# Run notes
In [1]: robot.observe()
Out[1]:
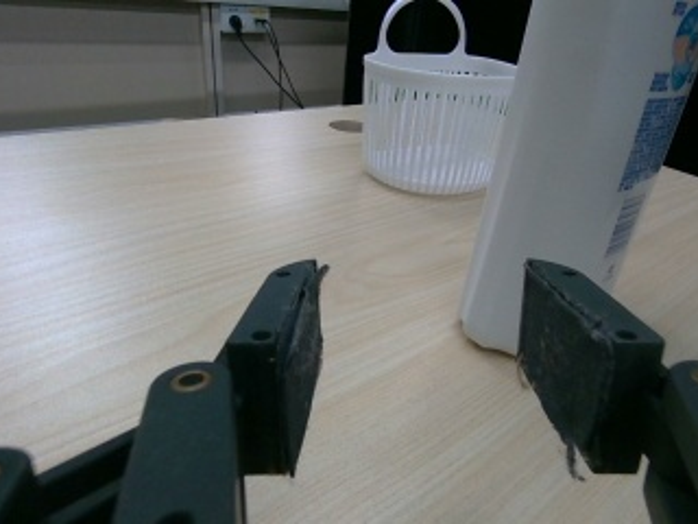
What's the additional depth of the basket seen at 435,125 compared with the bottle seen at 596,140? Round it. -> Taking the bottle seen at 596,140 as the reference, the basket seen at 435,125 is farther away by 19 centimeters.
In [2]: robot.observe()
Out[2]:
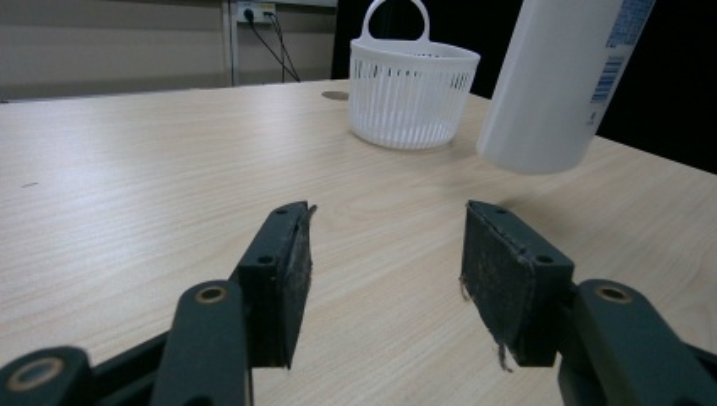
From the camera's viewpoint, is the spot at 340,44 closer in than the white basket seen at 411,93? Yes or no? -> no
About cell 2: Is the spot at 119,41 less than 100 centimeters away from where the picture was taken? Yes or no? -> no
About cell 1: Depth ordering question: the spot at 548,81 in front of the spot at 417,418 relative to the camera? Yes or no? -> yes
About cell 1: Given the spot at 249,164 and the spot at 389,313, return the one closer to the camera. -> Comparing the spot at 249,164 and the spot at 389,313, the smaller distance from the camera belongs to the spot at 389,313.
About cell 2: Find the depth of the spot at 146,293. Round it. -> The spot at 146,293 has a depth from the camera of 19 centimeters.
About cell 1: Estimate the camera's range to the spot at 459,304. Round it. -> From the lens, the spot at 459,304 is about 26 centimeters away.
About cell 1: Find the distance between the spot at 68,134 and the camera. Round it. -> The camera is separated from the spot at 68,134 by 45 centimeters.
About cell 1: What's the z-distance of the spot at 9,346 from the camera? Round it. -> The depth at the spot at 9,346 is 21 centimeters.
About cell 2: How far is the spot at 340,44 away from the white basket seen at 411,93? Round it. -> The vector from the spot at 340,44 to the white basket seen at 411,93 has a length of 125 centimeters.
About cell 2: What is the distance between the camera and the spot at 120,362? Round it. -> The distance between the lens and the spot at 120,362 is 6 centimeters.
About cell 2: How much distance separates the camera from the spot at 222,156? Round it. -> The spot at 222,156 has a depth from the camera of 33 centimeters.
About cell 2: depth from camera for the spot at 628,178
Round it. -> The depth of the spot at 628,178 is 40 centimeters.
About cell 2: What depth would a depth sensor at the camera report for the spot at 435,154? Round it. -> The depth at the spot at 435,154 is 39 centimeters.
